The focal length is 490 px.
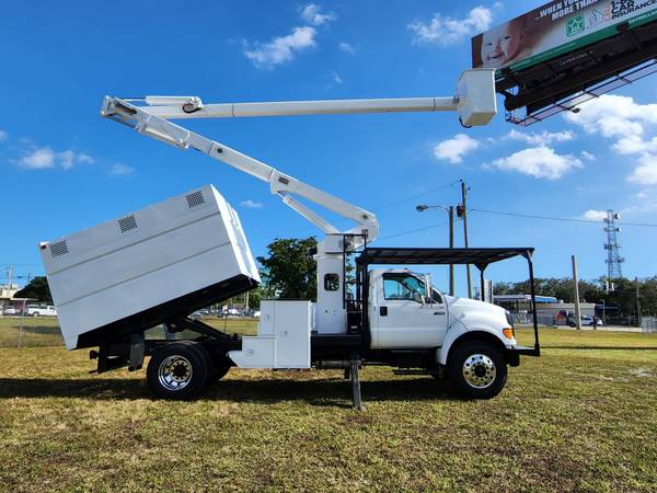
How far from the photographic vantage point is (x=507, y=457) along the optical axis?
5.04 m

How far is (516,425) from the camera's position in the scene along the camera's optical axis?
20.7 feet

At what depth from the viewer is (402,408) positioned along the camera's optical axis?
7.38 m

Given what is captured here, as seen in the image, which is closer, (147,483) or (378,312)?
(147,483)

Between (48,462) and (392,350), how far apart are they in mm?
5377

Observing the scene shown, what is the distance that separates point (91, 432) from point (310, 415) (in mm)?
2756

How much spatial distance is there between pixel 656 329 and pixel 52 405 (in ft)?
158

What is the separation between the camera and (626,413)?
7098mm

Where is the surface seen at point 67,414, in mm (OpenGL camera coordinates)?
(-3633, -2338, -6844)

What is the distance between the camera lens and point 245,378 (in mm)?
10477

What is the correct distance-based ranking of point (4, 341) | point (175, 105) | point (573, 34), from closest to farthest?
1. point (175, 105)
2. point (4, 341)
3. point (573, 34)

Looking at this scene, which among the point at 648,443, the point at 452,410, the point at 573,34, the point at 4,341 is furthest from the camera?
the point at 573,34

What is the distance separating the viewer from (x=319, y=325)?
8.86 m

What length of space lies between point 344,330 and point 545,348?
1246 cm

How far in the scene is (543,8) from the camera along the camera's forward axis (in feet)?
83.5

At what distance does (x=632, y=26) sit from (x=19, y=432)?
25.5 m

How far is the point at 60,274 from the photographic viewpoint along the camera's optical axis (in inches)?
310

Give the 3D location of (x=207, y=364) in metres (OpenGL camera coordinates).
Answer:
(-1.97, -1.92, -8.01)

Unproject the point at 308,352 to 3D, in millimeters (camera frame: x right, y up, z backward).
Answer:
(-328, -1711, -7965)

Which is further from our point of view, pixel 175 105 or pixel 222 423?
pixel 175 105

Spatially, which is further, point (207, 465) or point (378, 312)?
point (378, 312)

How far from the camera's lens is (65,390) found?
8.80 m

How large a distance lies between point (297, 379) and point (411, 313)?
3260mm
